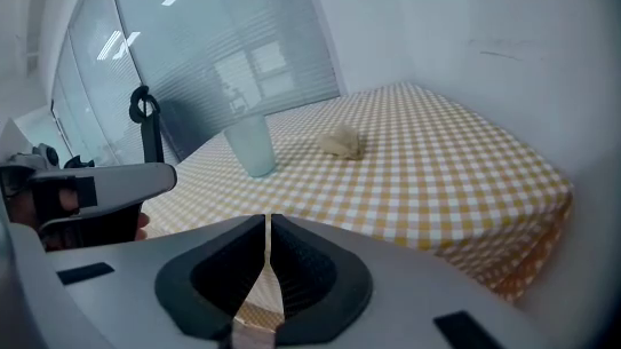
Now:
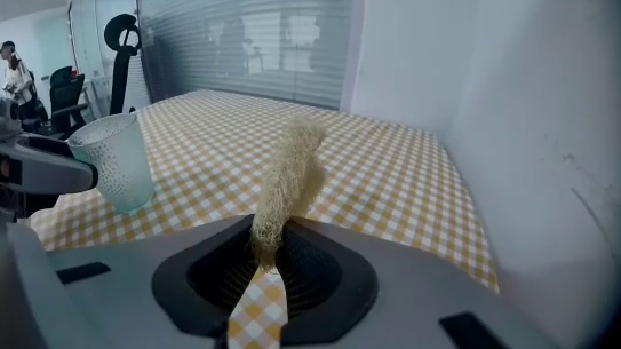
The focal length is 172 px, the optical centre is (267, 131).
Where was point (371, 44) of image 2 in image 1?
[341, 47]
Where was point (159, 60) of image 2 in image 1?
[177, 118]
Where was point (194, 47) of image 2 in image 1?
[211, 96]
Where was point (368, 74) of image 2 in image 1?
[348, 65]
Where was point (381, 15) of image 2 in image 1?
[340, 27]
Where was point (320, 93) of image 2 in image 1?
[322, 91]
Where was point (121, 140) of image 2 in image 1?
[264, 125]
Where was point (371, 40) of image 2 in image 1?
[340, 45]
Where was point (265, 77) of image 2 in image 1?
[279, 96]
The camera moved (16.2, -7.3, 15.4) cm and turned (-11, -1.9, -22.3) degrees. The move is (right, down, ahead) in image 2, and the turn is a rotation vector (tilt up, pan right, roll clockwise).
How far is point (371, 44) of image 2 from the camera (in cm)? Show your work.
Same point in image 1: (341, 47)
Lens distortion: too large to triangulate
Depth by eye: about 33.8 cm
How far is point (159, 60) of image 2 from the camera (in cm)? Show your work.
Same point in image 1: (177, 118)
Lens distortion: too large to triangulate
Depth by eye: about 79.2 cm
